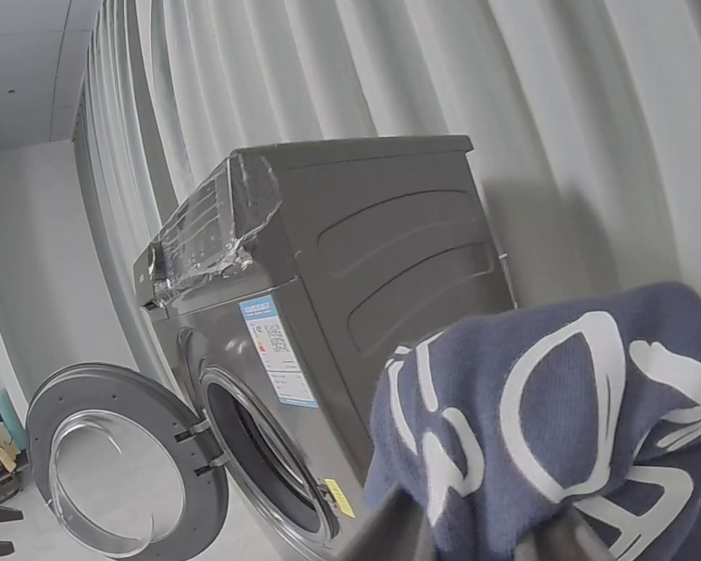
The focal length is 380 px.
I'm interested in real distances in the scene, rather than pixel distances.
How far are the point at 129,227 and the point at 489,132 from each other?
221.8cm

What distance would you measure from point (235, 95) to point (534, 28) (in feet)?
3.392

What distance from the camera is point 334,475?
38.0 centimetres

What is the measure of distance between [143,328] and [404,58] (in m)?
2.731

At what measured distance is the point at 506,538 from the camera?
0.056m

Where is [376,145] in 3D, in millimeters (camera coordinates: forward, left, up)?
(437, -26, 159)

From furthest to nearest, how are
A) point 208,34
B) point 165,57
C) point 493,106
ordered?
point 165,57 > point 208,34 > point 493,106

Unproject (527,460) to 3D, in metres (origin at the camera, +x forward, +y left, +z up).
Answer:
(0.058, -0.029, -0.033)

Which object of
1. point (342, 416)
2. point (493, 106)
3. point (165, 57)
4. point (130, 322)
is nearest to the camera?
point (342, 416)

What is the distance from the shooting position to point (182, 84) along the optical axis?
1.487 m

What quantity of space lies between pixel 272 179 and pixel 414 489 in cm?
31.0

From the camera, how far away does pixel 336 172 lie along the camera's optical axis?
15.40 inches

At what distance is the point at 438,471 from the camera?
2.46 inches

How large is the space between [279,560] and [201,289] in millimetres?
913

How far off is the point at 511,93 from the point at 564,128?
149mm

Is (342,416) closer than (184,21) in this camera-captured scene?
Yes

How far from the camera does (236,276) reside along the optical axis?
373mm

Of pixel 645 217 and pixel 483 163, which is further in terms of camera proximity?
pixel 483 163

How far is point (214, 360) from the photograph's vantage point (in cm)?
55.8

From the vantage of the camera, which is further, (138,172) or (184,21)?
(138,172)

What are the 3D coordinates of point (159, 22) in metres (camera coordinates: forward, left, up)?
(1.547, 0.979, 1.152)

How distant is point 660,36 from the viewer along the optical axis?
0.406 metres

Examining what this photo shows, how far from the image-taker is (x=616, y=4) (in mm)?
463
